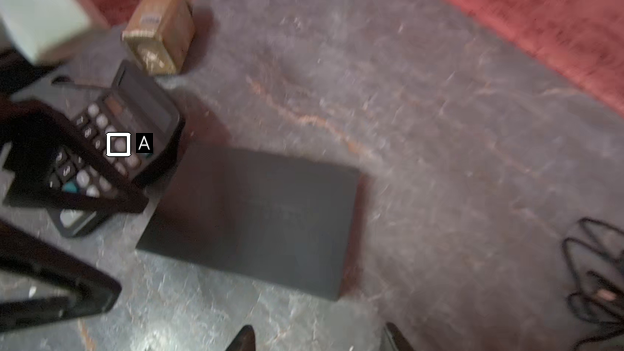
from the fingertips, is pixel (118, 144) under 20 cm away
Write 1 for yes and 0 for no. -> 0
